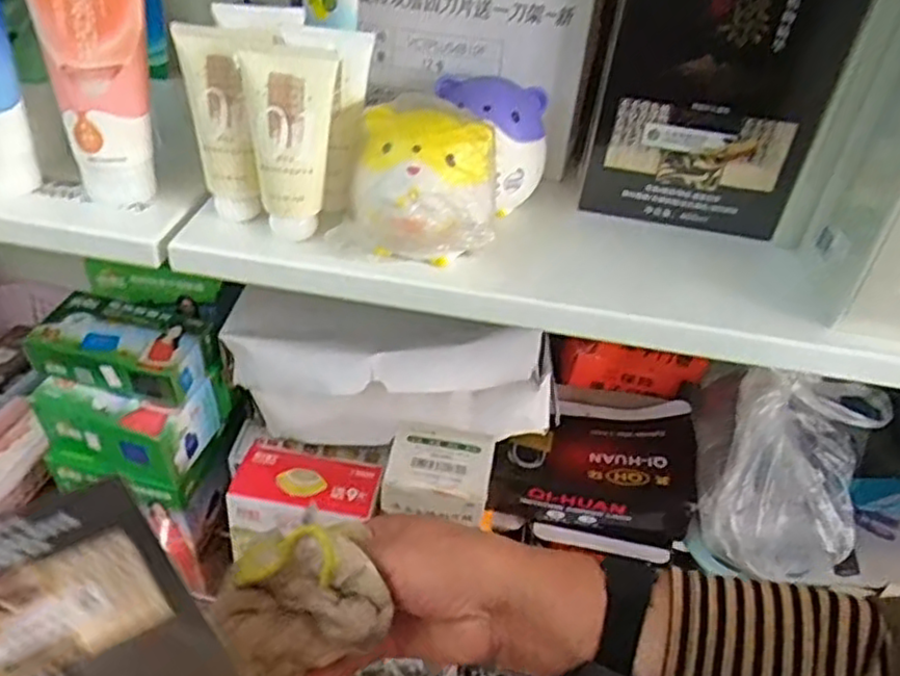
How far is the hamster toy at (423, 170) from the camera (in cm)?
40.8
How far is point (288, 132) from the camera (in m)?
0.393
